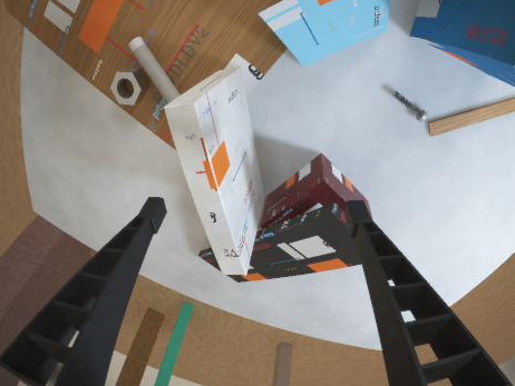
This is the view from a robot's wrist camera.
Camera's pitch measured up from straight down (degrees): 37°
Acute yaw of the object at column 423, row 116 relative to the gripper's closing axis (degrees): 30°
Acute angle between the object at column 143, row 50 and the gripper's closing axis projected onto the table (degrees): 58°
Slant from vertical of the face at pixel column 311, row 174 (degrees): 0°
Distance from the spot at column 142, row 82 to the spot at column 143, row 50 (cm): 3 cm
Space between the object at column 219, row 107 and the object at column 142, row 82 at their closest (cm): 7 cm
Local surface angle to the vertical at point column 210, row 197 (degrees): 90°
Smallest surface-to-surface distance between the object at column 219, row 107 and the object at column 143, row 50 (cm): 3 cm
